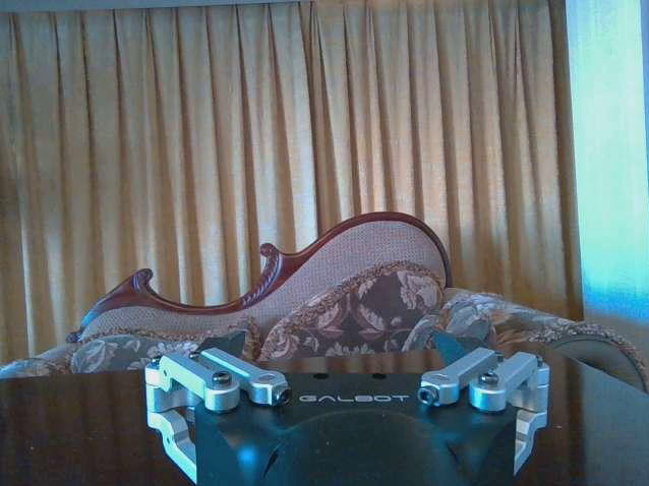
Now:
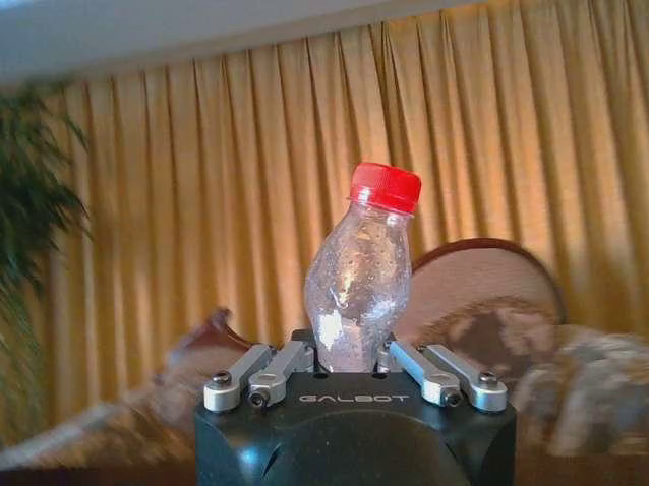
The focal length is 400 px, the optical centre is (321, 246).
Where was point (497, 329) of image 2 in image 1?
[396, 289]
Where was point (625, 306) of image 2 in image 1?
[498, 276]
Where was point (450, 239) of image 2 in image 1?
[362, 211]
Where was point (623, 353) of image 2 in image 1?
[485, 305]
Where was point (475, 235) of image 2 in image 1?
[384, 209]
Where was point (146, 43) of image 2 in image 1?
out of view
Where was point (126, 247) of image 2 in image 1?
[33, 205]
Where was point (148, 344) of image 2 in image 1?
[58, 306]
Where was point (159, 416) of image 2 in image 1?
[76, 367]
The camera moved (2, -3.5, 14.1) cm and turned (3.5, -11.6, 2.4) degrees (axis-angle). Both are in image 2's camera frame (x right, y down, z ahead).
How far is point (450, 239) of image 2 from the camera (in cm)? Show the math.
Same point in image 1: (362, 211)
Lens distortion: small
Without the rotation = (362, 211) rotated by (-3.5, 11.6, -2.4) degrees = (445, 231)
Shift in y = 231 - 239 = -8 px, too small to triangulate
Depth by eye ≈ 212.8 cm
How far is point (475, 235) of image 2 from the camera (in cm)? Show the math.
Same point in image 1: (384, 209)
Lens distortion: small
Without the rotation = (384, 209) rotated by (-3.5, 11.6, -2.4) degrees = (469, 228)
Shift in y = 228 - 235 = -7 px, too small to triangulate
Depth by eye ≈ 211.4 cm
